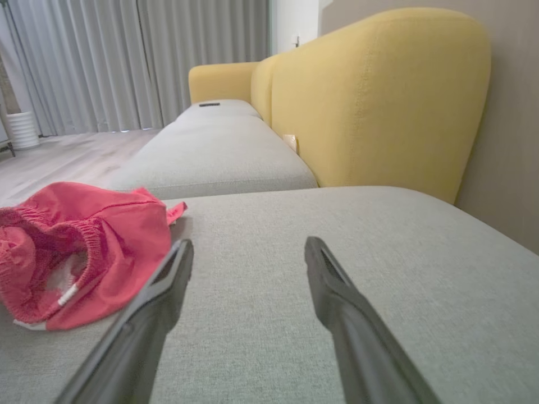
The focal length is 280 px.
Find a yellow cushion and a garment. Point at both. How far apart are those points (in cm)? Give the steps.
Yellow cushion: pixel (380, 87), depth ≈ 54.1 cm
Garment: pixel (71, 254), depth ≈ 27.1 cm
Offset in the image plane ≈ 53.3 cm
Depth offset = 54.1 − 27.1 = 27.0 cm
Total distance = √(offset in the image plane² + depth offset²) = √(53.3² + 27.0²) = 59.7 cm
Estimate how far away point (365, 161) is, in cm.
61.4
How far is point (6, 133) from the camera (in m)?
2.58
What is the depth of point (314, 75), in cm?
77.9
